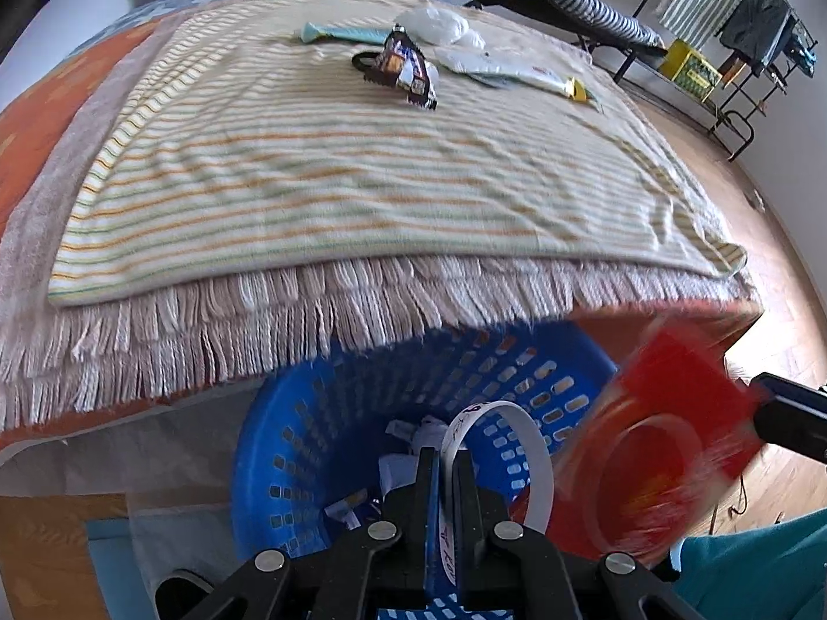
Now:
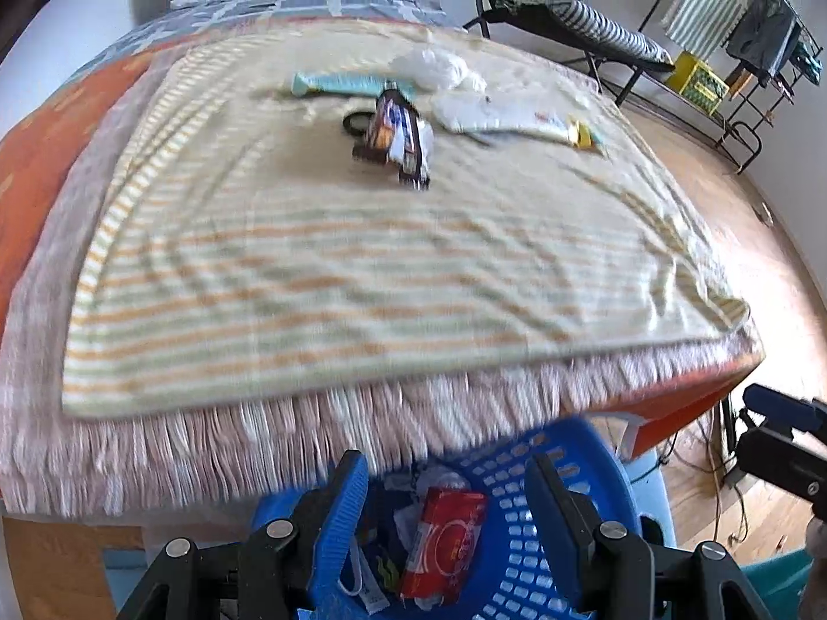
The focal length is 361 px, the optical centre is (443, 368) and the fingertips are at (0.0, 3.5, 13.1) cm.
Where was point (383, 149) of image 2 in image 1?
[393, 72]
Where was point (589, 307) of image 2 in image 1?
[593, 220]
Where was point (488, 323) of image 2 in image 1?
[498, 217]
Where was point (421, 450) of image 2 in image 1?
[434, 321]
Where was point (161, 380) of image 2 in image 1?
[159, 258]
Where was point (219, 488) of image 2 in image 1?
[205, 369]
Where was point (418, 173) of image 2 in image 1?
[426, 95]
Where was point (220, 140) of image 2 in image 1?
[232, 73]
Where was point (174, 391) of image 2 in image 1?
[171, 265]
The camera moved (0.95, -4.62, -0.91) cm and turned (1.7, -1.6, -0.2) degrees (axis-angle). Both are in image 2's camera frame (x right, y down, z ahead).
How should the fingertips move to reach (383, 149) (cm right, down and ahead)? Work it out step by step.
In image 1: (393, 72)
Lens distortion: too large to triangulate
Depth ≈ 17.2 cm
Right of the camera ≈ -3.4 cm
Down from the camera ≈ -12.2 cm
From the fingertips = (right, down, depth) - fingertips = (-3.4, -12.2, 17.2) - (0.0, 3.5, 13.1) = (-3.4, -15.7, 4.1) cm
Between the fingers? no
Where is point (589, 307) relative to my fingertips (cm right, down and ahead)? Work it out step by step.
In image 1: (593, 220)
Lens distortion: too large to triangulate
Depth ≈ 19.7 cm
Right of the camera ≈ 8.5 cm
Down from the camera ≈ -3.6 cm
From the fingertips = (right, down, depth) - fingertips = (8.5, -3.6, 19.7) - (0.0, 3.5, 13.1) = (8.5, -7.1, 6.6) cm
Between the fingers? no
